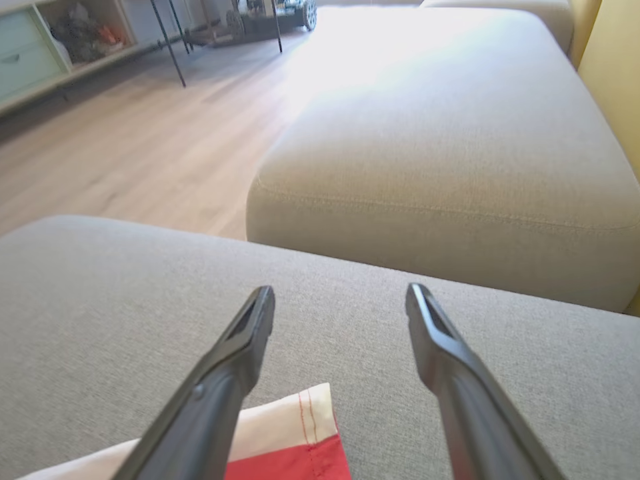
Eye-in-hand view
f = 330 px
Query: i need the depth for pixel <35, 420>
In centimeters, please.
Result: 21.4
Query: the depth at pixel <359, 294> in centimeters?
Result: 27.2
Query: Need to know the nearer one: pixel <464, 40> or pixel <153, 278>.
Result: pixel <153, 278>
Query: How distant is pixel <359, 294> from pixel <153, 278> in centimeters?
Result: 19.5
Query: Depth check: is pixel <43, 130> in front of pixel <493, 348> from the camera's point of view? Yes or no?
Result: no
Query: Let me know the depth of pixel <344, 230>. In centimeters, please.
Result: 44.6
